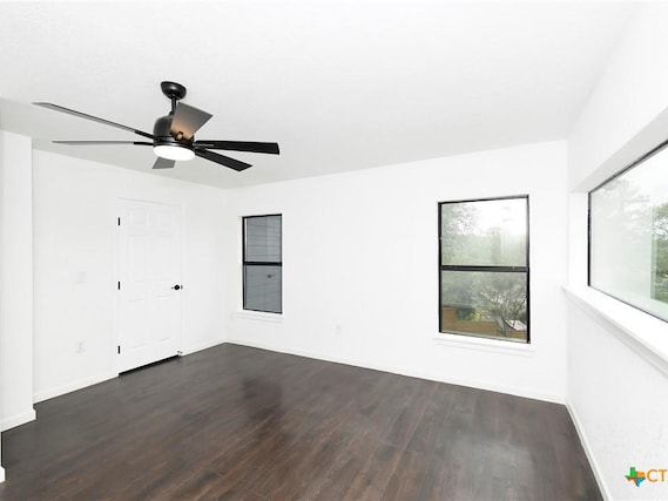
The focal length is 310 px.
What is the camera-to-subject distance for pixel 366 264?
12.9 ft

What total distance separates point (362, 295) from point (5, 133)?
374 cm

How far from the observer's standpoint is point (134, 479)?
208 cm

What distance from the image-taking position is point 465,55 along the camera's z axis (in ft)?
5.29

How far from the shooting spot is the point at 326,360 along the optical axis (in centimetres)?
418

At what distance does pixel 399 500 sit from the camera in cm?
181

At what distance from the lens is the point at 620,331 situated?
58.3 inches

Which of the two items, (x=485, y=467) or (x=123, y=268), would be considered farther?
(x=123, y=268)

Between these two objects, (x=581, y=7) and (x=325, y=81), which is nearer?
(x=581, y=7)

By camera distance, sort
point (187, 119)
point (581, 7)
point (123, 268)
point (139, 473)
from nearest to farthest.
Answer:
point (581, 7)
point (187, 119)
point (139, 473)
point (123, 268)

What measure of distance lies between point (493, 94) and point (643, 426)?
1961 mm

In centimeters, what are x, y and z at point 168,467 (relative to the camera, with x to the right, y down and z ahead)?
(-112, 148, 217)

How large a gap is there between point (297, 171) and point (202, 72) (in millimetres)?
2282

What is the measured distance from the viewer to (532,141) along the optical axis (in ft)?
9.40

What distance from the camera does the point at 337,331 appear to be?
163 inches

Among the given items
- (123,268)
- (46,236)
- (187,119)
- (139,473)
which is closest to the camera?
(187,119)

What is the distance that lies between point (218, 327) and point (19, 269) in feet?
8.57

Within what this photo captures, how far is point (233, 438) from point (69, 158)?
338cm

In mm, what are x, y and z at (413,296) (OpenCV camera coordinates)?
(944, 537, 3591)

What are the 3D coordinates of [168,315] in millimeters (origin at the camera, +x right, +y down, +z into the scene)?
(-2296, 901, 4458)

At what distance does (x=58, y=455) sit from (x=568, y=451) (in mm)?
3710

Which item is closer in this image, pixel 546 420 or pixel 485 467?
pixel 485 467

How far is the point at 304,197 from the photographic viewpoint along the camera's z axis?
4.42 meters
